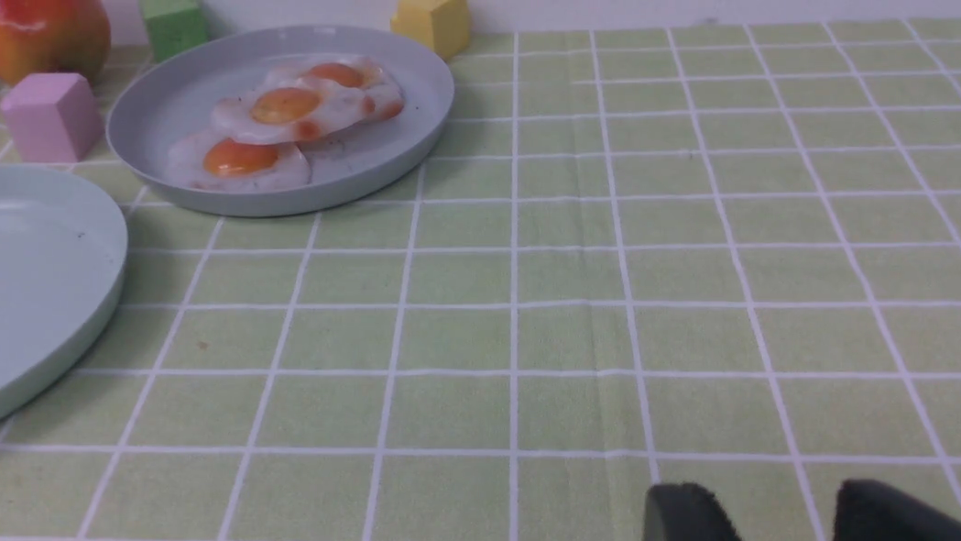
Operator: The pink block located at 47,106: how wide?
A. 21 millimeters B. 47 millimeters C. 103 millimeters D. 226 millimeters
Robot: B
